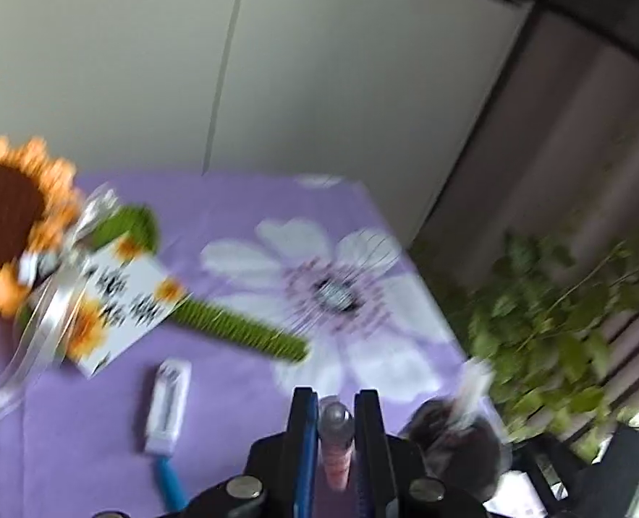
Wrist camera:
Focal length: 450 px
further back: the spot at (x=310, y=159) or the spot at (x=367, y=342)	spot at (x=310, y=159)
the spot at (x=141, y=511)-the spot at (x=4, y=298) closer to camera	spot at (x=141, y=511)
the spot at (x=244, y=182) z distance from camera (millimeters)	554
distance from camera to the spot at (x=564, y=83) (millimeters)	739
